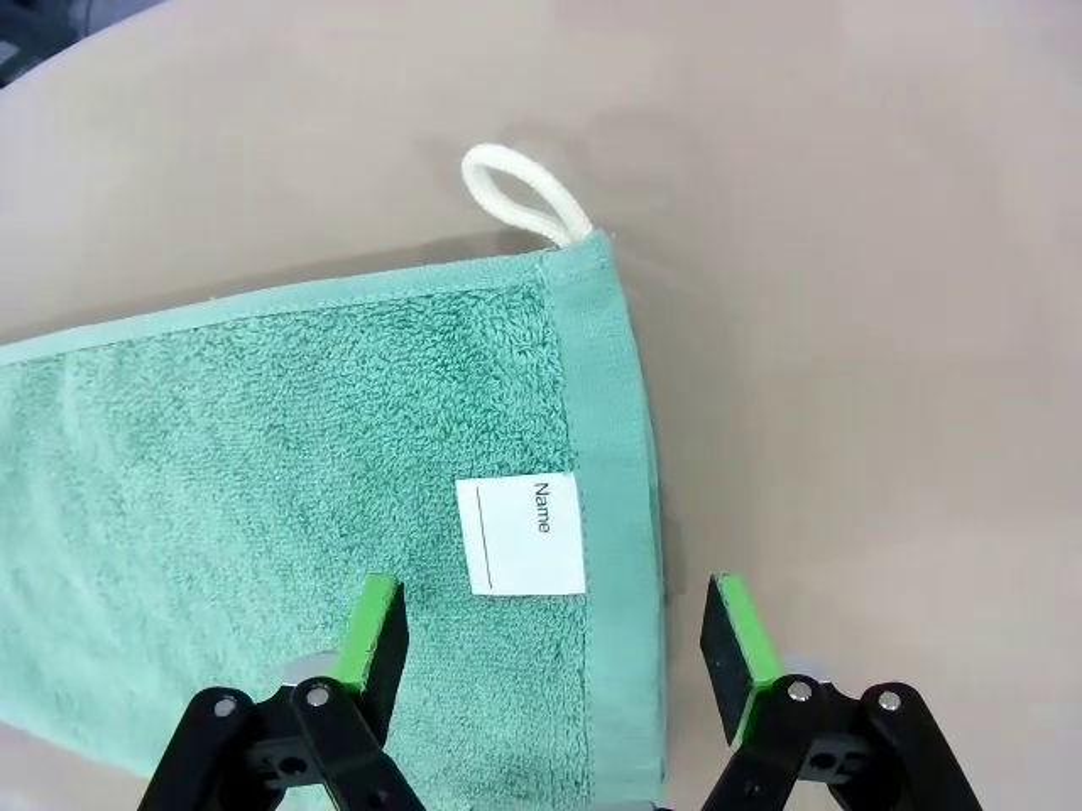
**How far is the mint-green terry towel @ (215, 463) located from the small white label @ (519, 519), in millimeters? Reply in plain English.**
Straight-line distance, the mint-green terry towel @ (215, 463) to the small white label @ (519, 519): 94 millimetres.

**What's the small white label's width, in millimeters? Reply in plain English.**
A gripper closing on the small white label needs an opening of about 30 millimetres.

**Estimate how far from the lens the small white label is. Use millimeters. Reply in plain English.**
Seen from the camera, the small white label lies at a depth of 152 millimetres.

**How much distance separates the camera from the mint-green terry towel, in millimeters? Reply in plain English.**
The mint-green terry towel lies at roughly 166 millimetres from the camera.

